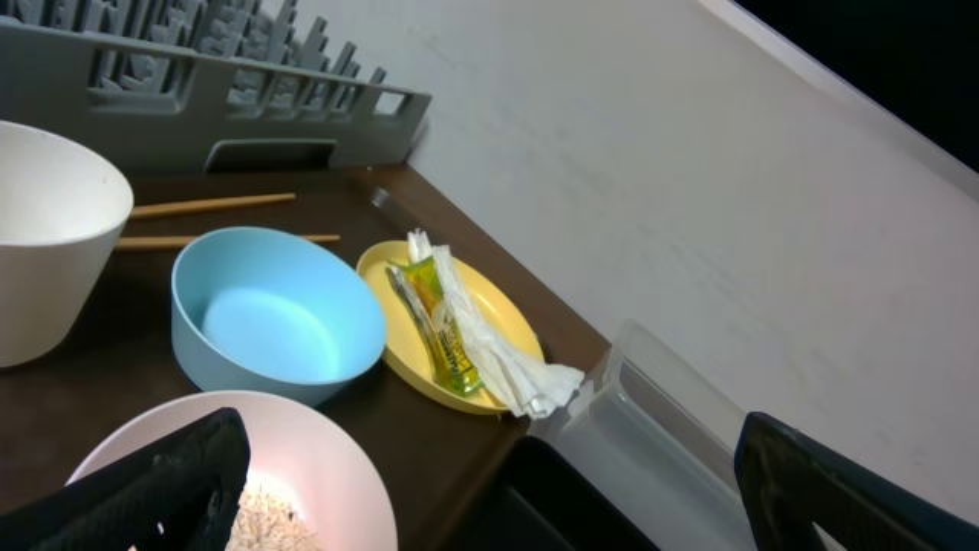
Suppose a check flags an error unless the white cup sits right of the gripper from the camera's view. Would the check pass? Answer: no
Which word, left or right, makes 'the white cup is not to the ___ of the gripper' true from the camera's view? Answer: right
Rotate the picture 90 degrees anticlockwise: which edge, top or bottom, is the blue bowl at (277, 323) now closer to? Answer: bottom
